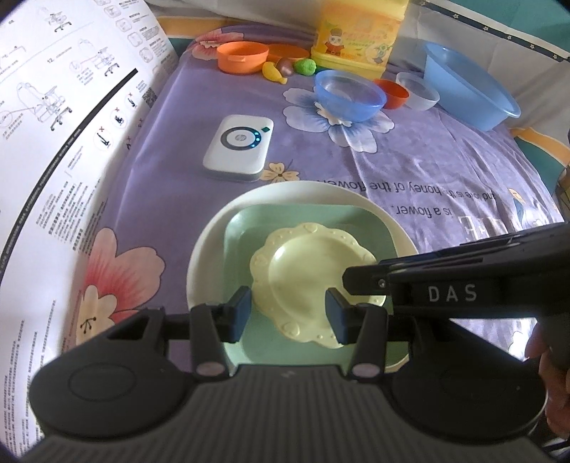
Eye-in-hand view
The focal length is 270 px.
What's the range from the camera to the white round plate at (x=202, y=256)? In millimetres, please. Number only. 191
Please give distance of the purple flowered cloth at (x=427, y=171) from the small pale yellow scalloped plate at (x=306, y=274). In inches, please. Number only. 9.9
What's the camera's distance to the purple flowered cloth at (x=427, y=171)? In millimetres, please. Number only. 317
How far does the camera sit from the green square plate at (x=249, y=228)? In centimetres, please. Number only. 21.8
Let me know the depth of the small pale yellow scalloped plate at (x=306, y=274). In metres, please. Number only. 0.176
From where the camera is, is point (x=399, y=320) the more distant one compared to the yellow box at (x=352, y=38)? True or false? False
